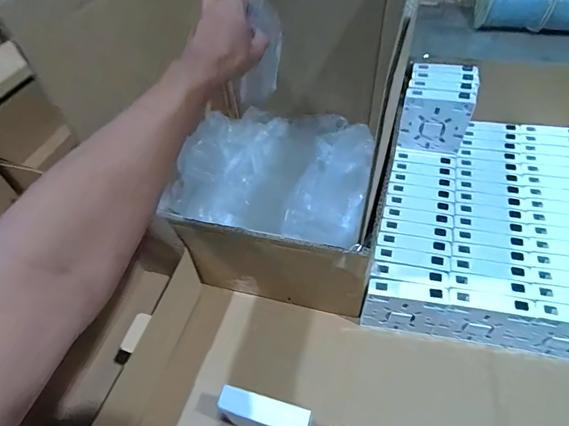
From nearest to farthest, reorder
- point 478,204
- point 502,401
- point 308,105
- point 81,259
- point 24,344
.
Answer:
1. point 24,344
2. point 81,259
3. point 502,401
4. point 478,204
5. point 308,105

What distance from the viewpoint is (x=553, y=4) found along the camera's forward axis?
2221 mm

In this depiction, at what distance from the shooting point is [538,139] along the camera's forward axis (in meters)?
0.558

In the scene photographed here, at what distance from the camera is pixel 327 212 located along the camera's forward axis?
1.594ft

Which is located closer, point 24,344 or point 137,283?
point 24,344

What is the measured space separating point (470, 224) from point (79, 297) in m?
0.431

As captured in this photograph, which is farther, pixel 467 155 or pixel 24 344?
pixel 467 155

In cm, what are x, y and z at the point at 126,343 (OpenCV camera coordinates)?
(-15.9, 13.1, 38.5)

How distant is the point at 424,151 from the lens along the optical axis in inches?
22.01

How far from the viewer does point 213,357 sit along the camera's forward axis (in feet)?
1.536

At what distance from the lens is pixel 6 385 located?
18.8 cm

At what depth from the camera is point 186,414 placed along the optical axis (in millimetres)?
428

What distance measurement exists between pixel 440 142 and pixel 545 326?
266mm

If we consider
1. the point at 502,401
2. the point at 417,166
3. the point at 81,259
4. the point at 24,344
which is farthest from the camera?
the point at 417,166

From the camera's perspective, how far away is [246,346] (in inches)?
18.82

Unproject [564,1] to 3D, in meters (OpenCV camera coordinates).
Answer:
(1.609, -1.216, 2.196)

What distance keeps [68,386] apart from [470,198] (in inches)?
20.94

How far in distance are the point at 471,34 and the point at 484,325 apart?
7.845 ft

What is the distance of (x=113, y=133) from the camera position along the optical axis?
0.304 meters

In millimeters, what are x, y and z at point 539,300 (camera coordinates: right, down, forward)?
(271, 93, 407)

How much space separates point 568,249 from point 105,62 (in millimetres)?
567

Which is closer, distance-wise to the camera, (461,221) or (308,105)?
(461,221)
